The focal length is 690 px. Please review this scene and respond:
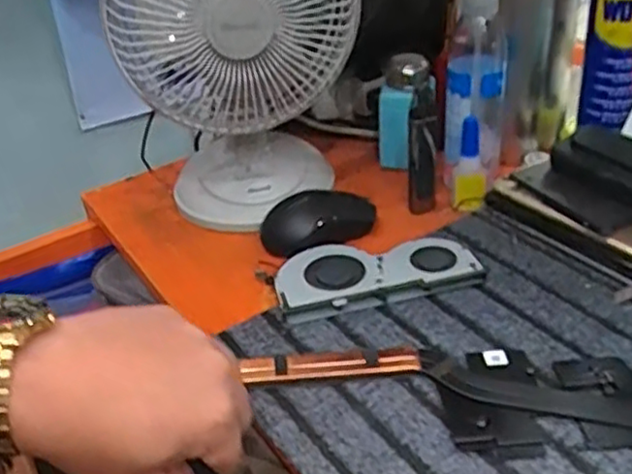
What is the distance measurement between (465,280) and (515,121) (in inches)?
9.22

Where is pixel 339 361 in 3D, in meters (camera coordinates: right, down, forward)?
(0.015, 0.081, 0.452)

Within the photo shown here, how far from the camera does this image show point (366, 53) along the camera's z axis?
2.563 ft

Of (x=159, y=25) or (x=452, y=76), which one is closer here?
(x=159, y=25)

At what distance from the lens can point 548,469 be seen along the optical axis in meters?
0.38

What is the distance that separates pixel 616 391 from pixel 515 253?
0.501 feet

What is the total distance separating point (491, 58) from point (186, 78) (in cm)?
26.7

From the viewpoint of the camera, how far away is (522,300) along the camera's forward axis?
0.50 m

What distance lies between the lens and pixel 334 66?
608mm

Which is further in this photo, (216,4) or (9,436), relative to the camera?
(216,4)

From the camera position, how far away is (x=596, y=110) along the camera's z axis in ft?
2.00

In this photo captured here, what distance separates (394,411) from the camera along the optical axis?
423 mm

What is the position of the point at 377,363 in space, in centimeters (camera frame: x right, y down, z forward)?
(4.0, 8.2, 44.6)

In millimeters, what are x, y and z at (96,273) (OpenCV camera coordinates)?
(-216, 36, 667)

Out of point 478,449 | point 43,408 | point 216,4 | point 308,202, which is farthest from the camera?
point 308,202

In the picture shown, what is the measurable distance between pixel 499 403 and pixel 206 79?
1.120 ft

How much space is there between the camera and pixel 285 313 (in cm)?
50.0

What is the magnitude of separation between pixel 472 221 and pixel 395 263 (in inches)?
4.09

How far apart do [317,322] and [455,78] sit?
10.32 inches

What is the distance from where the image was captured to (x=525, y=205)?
1.880 ft

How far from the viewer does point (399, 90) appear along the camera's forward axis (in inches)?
26.45

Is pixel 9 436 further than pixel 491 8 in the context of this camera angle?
No

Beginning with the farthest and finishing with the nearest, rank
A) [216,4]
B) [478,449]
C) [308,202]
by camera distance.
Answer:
[308,202], [216,4], [478,449]
